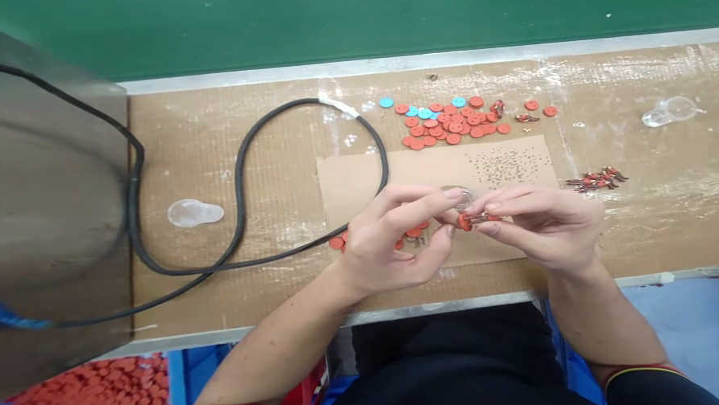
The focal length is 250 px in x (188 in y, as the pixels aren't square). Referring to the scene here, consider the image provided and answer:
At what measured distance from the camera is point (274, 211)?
1.094 feet

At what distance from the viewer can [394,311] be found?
293 mm

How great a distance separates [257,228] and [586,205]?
335 millimetres

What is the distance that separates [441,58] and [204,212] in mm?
382

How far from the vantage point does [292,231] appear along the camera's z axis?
0.327 meters

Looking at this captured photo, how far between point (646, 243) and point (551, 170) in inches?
6.58

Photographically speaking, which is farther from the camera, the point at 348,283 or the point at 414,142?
the point at 414,142

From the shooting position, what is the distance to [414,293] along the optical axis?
28.8 centimetres

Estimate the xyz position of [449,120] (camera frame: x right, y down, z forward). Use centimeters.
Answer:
(11.3, -13.6, 29.4)

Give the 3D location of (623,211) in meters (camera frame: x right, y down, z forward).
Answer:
(0.322, 0.015, 0.248)

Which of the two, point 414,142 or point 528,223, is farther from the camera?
point 414,142

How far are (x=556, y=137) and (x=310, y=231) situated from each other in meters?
0.344

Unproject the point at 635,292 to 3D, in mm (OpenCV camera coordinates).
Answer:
(582, 258, 427)

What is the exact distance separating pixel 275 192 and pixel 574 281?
1.108 feet

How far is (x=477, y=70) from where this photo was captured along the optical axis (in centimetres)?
30.1

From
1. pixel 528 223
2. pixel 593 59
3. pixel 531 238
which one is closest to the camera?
pixel 531 238

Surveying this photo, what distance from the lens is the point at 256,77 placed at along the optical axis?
1.171ft

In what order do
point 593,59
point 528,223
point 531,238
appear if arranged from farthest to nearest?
1. point 593,59
2. point 528,223
3. point 531,238

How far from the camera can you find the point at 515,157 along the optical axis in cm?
27.7

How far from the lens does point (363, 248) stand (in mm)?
159

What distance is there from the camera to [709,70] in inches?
9.38

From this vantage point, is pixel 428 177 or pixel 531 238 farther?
pixel 428 177

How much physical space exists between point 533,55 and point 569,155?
18.8cm
